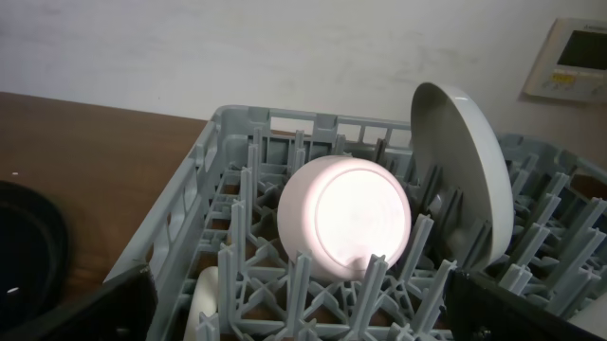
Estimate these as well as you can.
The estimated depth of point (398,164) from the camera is 461 mm.
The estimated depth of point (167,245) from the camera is 238 mm.
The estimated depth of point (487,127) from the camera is 224 mm.
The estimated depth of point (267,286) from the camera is 270 mm.
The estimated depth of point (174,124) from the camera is 607 mm.
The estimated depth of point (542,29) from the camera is 504 mm.
